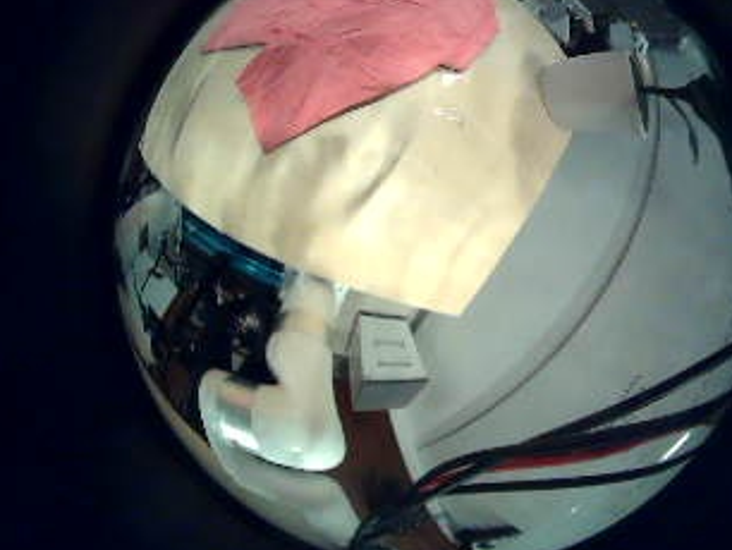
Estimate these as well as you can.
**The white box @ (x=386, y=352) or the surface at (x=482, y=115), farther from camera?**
the white box @ (x=386, y=352)

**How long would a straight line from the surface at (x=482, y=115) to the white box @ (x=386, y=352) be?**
approx. 121.2 cm

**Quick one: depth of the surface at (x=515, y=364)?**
approx. 56.3 cm

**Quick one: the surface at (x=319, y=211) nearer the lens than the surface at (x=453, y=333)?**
yes

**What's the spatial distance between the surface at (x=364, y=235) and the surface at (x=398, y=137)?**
approx. 16.5 cm

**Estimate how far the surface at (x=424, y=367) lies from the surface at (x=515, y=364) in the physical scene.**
approx. 66.0 cm

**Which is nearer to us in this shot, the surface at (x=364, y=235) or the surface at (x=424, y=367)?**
the surface at (x=364, y=235)

